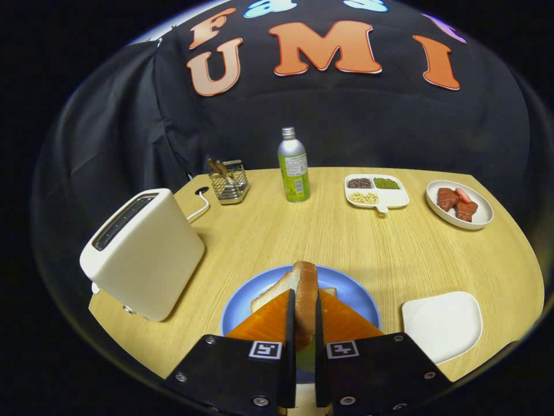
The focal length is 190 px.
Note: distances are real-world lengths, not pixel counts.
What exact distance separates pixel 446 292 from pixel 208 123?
39.82 inches

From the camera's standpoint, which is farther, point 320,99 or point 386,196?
point 320,99

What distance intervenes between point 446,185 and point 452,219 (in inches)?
7.48

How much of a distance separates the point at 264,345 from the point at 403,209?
0.43 m

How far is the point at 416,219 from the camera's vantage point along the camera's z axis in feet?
1.08

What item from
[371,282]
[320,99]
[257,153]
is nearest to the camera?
[371,282]

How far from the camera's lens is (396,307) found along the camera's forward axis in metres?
0.19

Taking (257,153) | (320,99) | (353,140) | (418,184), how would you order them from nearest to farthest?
(418,184), (320,99), (353,140), (257,153)

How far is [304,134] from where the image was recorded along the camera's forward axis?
2.097 feet

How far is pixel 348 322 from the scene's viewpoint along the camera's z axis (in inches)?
3.29

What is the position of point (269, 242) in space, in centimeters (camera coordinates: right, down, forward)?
(-1.5, 7.6, 35.6)

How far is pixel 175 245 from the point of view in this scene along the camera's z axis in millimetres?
268

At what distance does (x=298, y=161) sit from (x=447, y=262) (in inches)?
15.11

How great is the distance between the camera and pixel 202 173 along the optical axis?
96.9 cm

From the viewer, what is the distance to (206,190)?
0.61m

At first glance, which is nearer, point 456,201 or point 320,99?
point 456,201

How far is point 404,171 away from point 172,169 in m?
1.04

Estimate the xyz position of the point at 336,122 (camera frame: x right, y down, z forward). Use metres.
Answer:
(0.192, -0.342, 0.570)

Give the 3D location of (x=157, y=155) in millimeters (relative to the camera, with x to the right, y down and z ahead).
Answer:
(-603, -301, 771)

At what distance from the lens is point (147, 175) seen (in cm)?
74.9

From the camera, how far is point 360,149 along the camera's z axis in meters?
0.60

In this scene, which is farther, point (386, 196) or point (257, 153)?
point (257, 153)

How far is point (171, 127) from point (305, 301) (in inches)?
40.49
